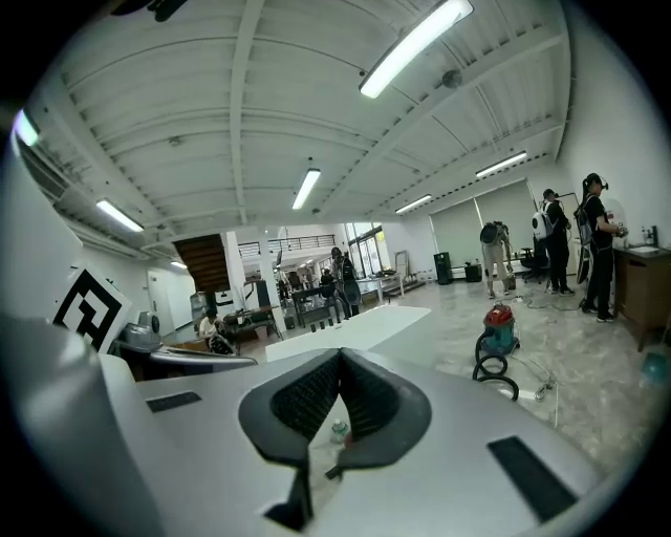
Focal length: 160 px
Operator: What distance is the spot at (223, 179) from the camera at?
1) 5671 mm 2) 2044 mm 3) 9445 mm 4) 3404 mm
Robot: 2
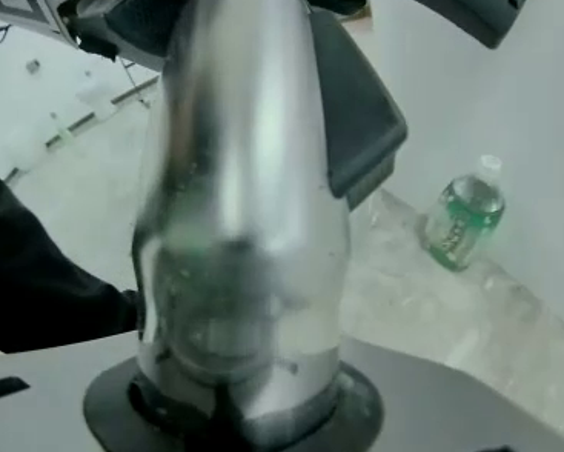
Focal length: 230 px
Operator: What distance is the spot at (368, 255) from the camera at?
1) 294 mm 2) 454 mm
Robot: 2
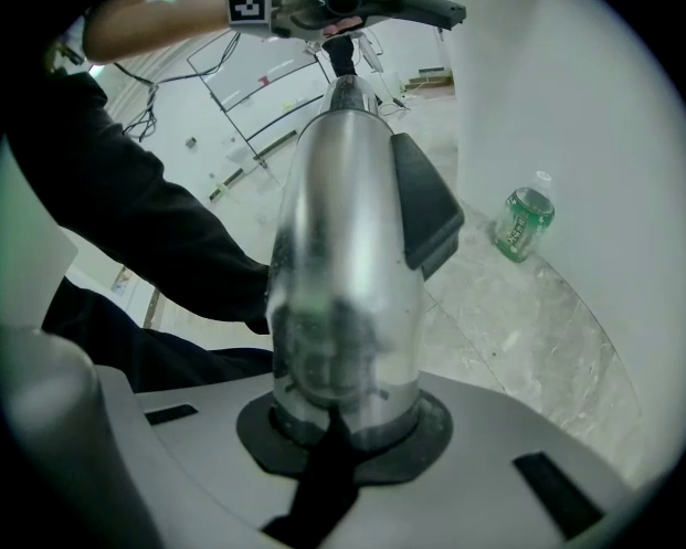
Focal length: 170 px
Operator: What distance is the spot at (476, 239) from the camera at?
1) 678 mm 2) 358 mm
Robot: 2
